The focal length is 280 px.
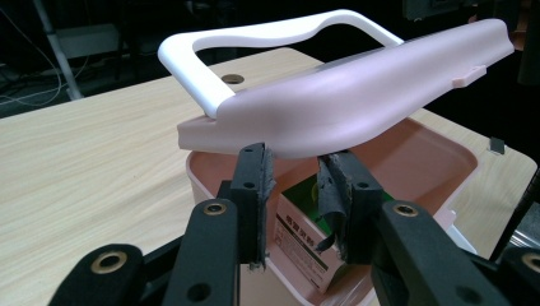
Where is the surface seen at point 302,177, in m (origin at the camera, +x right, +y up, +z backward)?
(0.040, -0.031, -0.345)

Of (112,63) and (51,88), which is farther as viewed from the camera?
(112,63)

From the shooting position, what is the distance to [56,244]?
28.4cm

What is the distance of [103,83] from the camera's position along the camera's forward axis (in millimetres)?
1736

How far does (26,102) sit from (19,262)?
172.4 cm

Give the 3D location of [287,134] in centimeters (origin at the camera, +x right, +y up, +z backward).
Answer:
(0.6, 0.7, -10.2)

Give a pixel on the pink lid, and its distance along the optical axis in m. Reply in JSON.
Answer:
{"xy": [355, 96], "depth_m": 0.098}

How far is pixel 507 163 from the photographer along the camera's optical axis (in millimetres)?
448

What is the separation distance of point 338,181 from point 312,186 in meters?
0.18

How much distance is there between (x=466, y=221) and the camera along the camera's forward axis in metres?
0.35

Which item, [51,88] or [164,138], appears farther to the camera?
[51,88]

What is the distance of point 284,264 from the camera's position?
0.28 metres

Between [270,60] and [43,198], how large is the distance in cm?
53.8

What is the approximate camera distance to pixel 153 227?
30.7 centimetres

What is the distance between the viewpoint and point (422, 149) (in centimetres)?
28.1

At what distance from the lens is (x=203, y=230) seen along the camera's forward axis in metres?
0.06

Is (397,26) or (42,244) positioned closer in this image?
(42,244)

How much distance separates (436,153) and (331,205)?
240 millimetres
